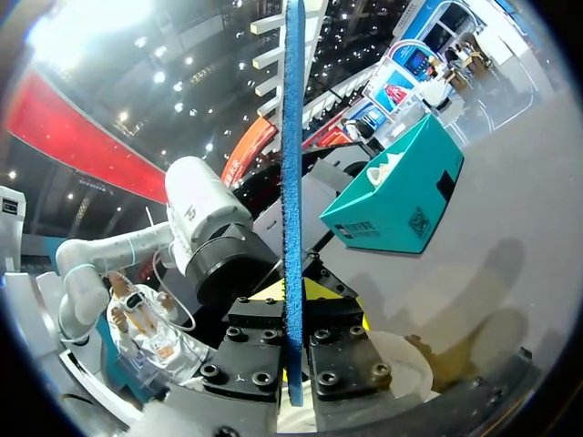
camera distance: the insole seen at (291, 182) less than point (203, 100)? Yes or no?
Yes
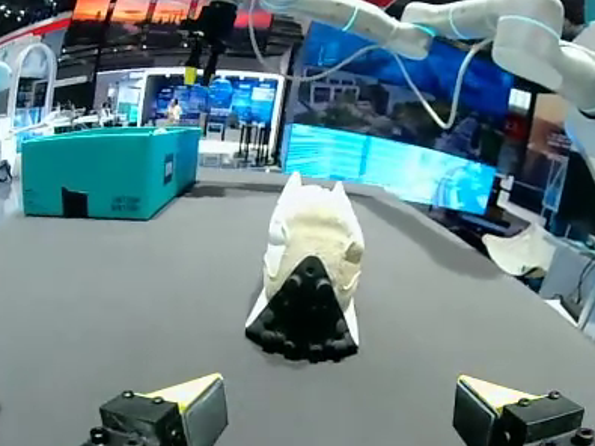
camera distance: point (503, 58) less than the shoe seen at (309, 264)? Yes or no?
No
